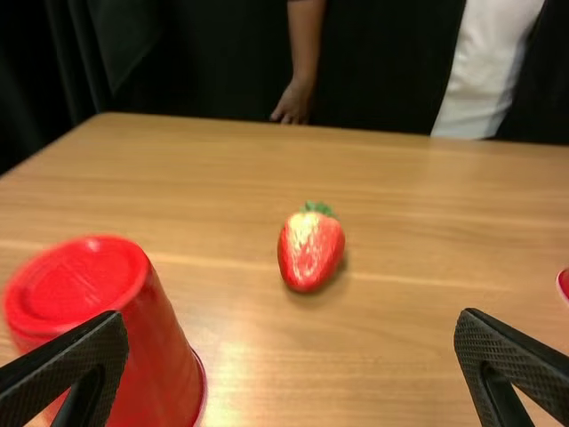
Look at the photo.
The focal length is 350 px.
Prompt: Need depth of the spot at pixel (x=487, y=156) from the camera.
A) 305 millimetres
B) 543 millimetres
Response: B

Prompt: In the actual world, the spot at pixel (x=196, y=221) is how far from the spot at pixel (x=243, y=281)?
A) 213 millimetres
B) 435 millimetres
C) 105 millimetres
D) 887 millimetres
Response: C

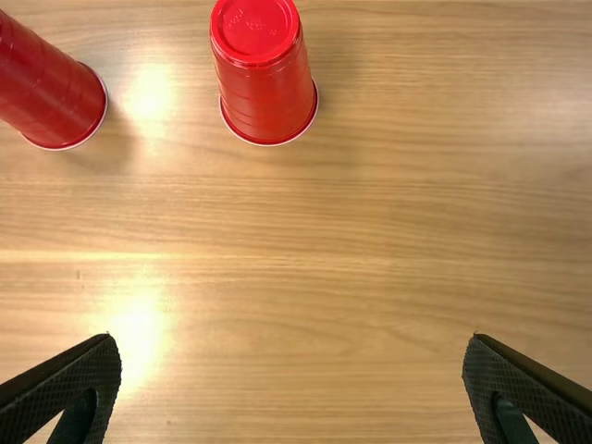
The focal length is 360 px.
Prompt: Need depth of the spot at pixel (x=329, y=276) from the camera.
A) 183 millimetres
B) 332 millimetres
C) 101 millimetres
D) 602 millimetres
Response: B

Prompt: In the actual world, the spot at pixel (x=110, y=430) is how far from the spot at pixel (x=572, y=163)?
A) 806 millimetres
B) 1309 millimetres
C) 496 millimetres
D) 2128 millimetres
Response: C

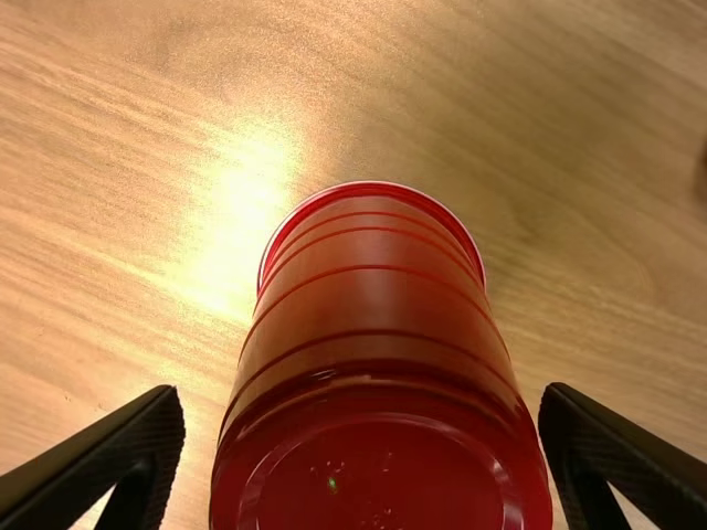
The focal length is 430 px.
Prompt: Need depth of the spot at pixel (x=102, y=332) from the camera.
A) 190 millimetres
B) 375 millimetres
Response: A

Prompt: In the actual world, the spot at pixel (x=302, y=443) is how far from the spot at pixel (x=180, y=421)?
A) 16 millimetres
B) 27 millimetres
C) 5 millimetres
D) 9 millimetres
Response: B

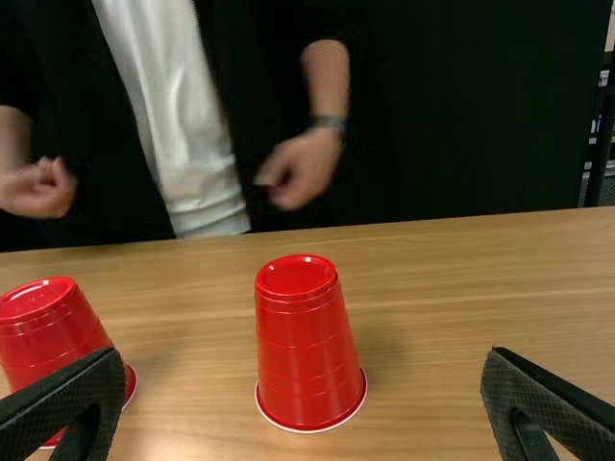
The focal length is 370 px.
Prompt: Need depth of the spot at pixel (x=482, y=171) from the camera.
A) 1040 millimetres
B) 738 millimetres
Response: B

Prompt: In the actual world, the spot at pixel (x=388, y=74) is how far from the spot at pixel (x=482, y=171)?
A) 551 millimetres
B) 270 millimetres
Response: B

